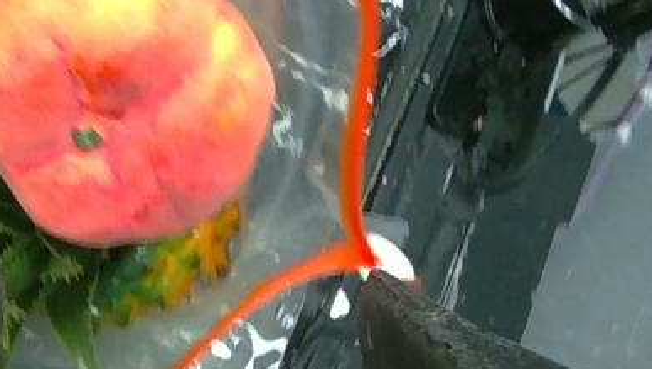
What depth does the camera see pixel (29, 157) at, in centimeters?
15.6
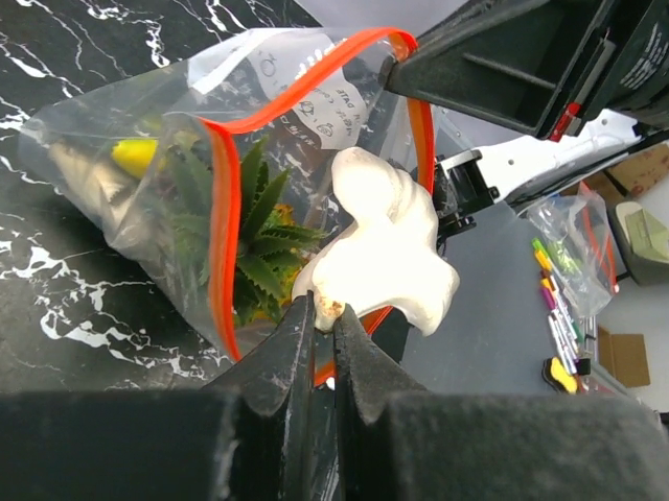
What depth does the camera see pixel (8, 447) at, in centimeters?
3.1
